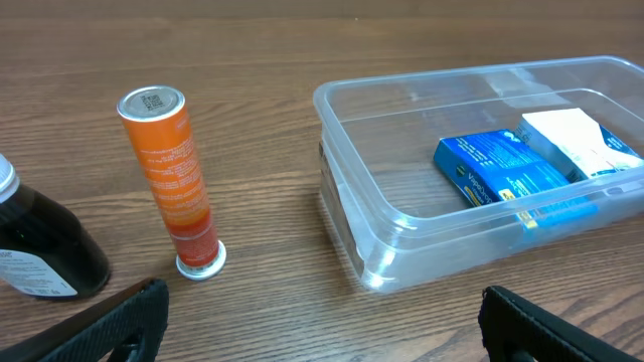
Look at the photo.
Q: Measuring the bottle at [54, 266]'s sideways offset from the gripper along the camera's right-to-left axis, is it positive or negative?
Options: negative | positive
A: positive
Q: In the unaltered camera image, is the bottle at [54, 266] to the right or left of the gripper?
Options: right | left
A: left
Q: If a pan meant to centre the blue box at [497, 171] went the right way but far too far, which edge of the view would the blue box at [497, 171] drift toward, right or left?
Options: left | right
A: left
